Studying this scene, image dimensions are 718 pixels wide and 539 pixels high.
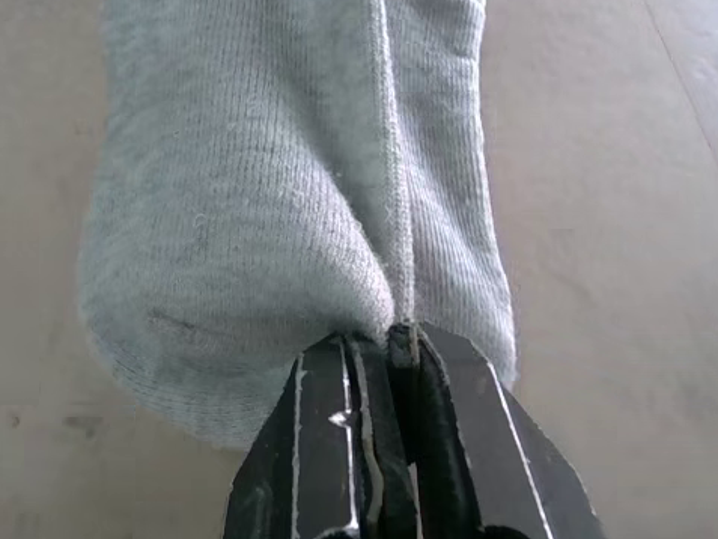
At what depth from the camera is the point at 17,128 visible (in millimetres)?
148

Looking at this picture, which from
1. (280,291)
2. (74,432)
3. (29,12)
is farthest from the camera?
(29,12)

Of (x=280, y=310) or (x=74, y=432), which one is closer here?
(x=280, y=310)

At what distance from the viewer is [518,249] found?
0.136 meters

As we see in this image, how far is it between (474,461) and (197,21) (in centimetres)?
10.7

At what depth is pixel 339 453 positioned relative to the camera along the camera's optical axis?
64mm

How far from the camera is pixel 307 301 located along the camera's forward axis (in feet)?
0.305

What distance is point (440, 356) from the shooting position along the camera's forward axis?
3.21 inches

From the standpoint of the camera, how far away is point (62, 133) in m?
0.147

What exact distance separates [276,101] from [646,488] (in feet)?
0.347

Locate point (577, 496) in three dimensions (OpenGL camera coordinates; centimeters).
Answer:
(2.3, -2.4, -6.2)

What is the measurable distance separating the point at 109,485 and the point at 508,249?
0.330 feet

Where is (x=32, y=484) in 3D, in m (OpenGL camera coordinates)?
(-0.069, -0.045, -0.119)

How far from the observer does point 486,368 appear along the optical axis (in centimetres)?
7.8

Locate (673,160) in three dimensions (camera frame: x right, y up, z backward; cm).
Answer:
(7.5, 2.6, -14.4)

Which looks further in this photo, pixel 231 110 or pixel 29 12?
pixel 29 12

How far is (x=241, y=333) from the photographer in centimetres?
9.7

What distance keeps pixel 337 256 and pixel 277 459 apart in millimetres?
37

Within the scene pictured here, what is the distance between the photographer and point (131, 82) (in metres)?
0.129

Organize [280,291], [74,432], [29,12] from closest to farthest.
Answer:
[280,291] → [74,432] → [29,12]

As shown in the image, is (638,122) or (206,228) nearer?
(206,228)

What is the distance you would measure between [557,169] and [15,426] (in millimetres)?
137

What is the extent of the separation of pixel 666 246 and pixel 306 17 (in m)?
0.094
